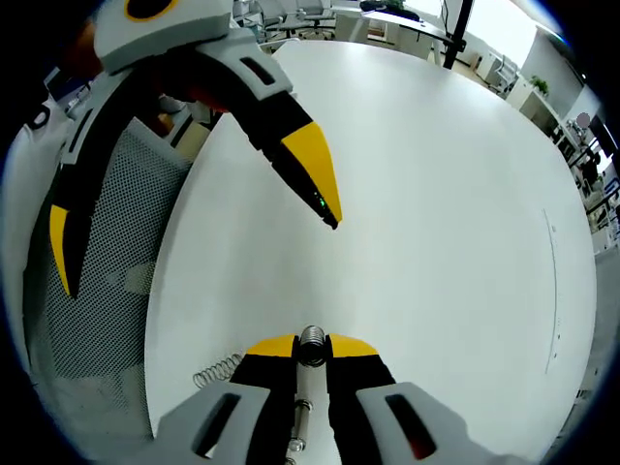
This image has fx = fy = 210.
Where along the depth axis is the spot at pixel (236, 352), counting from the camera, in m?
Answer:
0.144 m
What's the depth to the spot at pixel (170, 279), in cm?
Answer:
16.4 cm
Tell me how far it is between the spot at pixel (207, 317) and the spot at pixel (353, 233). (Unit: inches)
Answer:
5.8 in
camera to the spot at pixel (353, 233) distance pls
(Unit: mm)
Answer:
176 mm
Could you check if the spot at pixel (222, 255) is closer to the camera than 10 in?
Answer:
Yep
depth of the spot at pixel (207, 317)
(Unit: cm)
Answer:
15.3 cm
